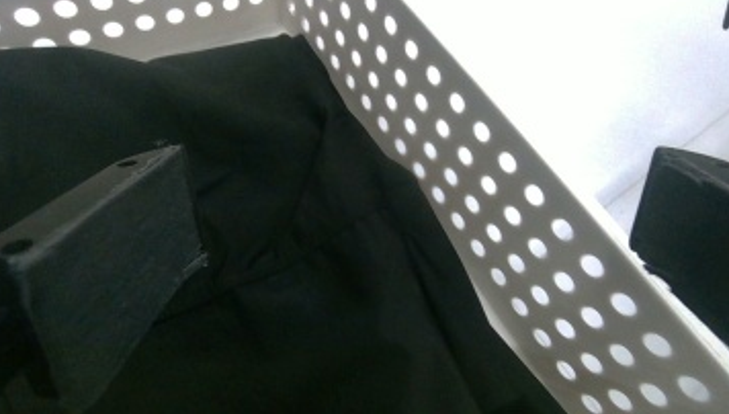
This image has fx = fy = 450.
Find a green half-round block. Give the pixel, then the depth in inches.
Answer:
Can't see any green half-round block
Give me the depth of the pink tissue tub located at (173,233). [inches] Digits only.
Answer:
No pink tissue tub in this image
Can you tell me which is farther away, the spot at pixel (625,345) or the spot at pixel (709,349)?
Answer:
spot at pixel (625,345)
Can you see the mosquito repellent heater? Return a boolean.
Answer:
False
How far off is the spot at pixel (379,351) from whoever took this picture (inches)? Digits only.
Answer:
6.3
